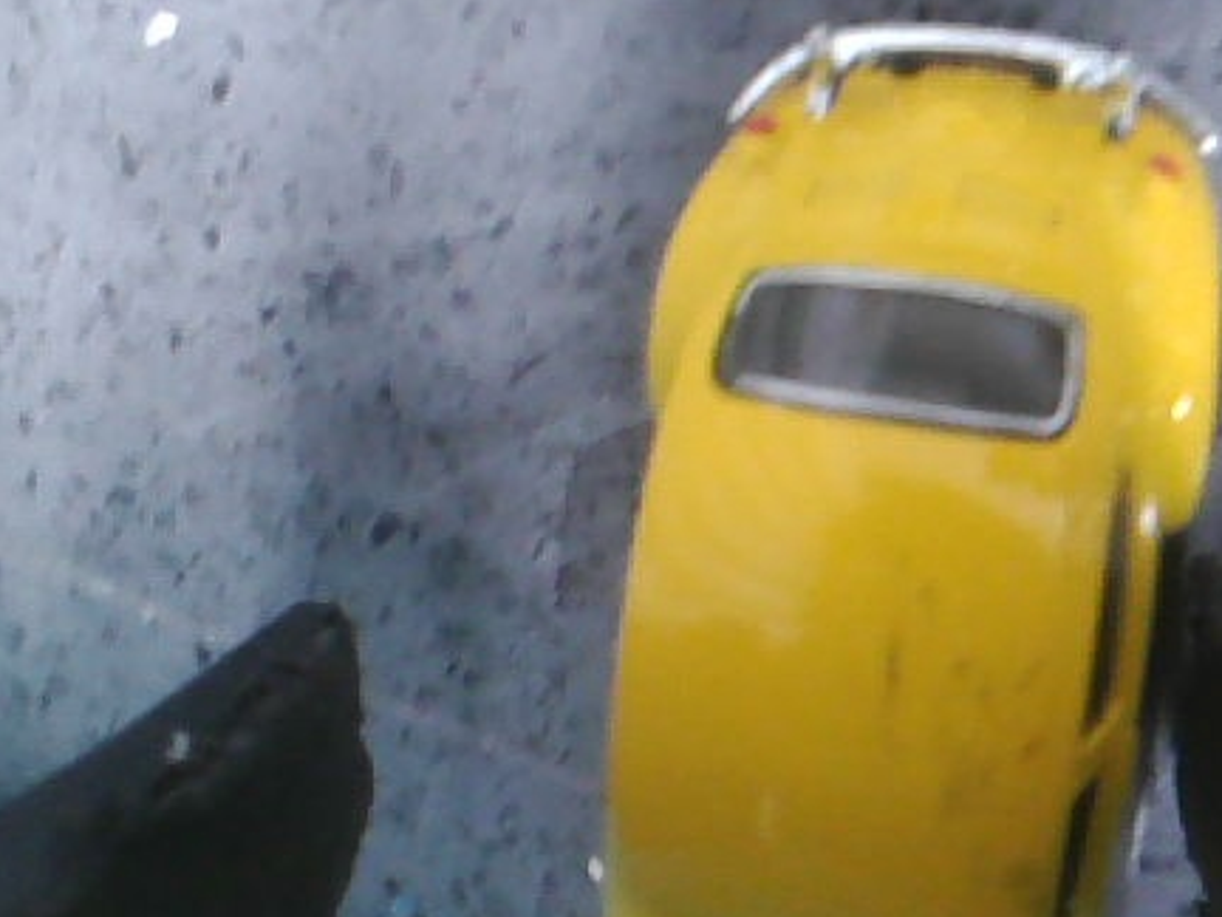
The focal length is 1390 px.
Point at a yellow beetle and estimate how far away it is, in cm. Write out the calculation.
Position in the image: (937, 324)
Edge pixels: (635, 550), (1153, 602)
Size in pixels = sqrt((1153 - 635)**2 + (602 - 550)**2) = 521 px
Physical size ~ 3.5 cm
Depth = focal length * physical size / size in pixels = 1390 * 3.5 / 521 = 9.3 cm
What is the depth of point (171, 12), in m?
0.147
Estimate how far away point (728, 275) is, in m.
0.100
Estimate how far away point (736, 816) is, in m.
0.093
